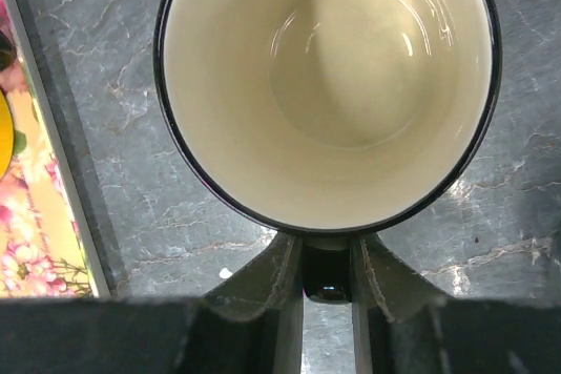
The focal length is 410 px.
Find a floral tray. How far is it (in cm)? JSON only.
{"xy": [47, 253], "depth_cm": 22.7}
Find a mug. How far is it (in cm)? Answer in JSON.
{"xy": [328, 47], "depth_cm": 16.8}
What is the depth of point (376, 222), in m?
0.110
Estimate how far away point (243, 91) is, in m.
0.143
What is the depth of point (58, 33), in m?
0.199
